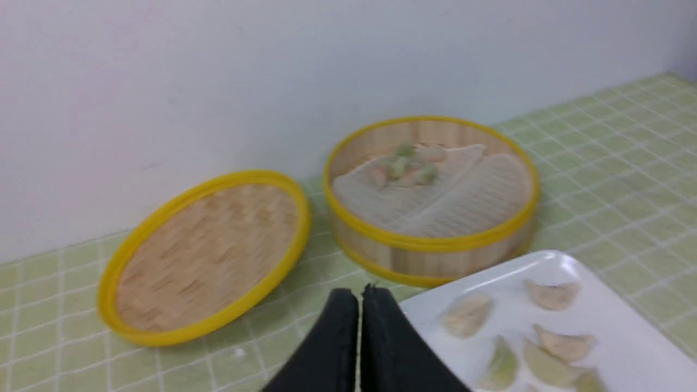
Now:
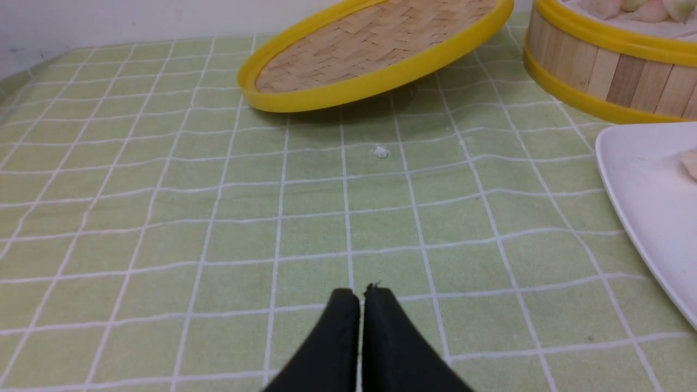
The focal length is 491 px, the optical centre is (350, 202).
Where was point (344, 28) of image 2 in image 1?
[185, 223]
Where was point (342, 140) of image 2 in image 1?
[205, 350]
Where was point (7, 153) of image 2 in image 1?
out of view
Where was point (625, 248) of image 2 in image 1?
out of view
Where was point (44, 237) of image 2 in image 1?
out of view
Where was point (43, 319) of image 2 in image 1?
out of view
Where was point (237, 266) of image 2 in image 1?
out of view
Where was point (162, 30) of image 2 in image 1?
[8, 250]
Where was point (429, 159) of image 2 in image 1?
[275, 351]
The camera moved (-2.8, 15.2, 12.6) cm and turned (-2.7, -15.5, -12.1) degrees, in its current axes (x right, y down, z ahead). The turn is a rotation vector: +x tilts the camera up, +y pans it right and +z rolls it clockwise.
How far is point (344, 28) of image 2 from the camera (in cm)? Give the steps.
Match in image 1: (185, 223)
Lens distortion: small
Corrected for the turn = (185, 223) rotated by (2.7, 15.5, 12.1) degrees = (324, 180)
Parallax in y = 180 − 28 = 152 px
Pixels from centre = 180 − 202 = -22 px
Depth = (focal length × move down − pixels from centre × move ahead) ÷ parallax = (491 × 15.2 − (-22) × 12.6) ÷ 152 = (7463.2 − (-277.2)) ÷ 152 = 7740.4 ÷ 152 = 50.9 cm
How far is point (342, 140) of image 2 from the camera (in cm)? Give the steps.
Match in image 1: (205, 350)
Lens distortion: small
Corrected for the turn = (205, 350) rotated by (2.7, 15.5, 12.1) degrees = (318, 301)
Parallax in y = 301 − 140 = 161 px
Pixels from centre = 301 − 202 = 99 px
Depth = (focal length × move down − pixels from centre × move ahead) ÷ parallax = (491 × 15.2 − 99 × 12.6) ÷ 161 = (7463.2 − 1247.4) ÷ 161 = 6215.8 ÷ 161 = 38.6 cm
